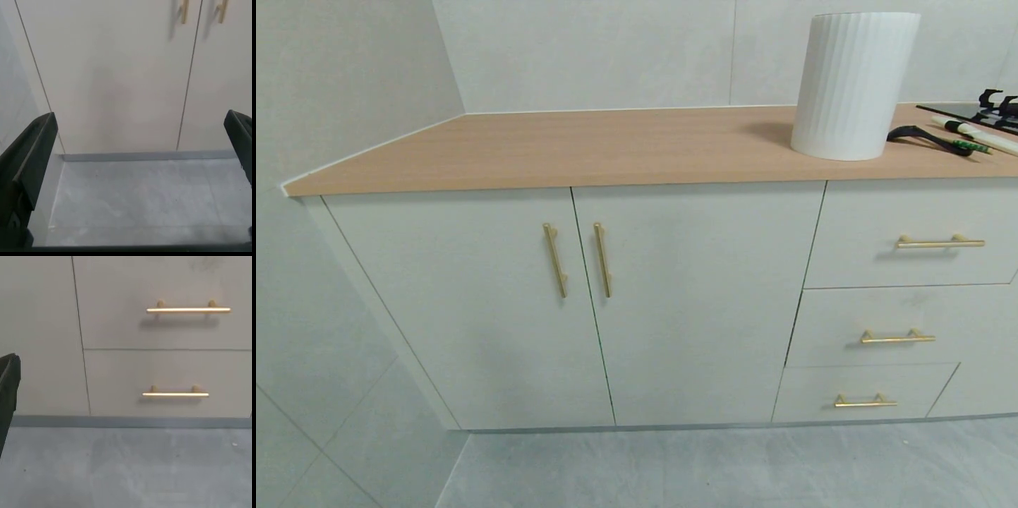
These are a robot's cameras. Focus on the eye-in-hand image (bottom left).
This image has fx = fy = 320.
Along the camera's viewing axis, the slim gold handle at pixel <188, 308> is 0.62 m out.
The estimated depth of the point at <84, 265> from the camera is 0.57 m.
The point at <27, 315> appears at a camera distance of 0.65 m.
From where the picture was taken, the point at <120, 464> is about 0.81 m away.
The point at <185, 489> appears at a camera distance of 0.76 m.
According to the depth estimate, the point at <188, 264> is 0.57 m from the camera.
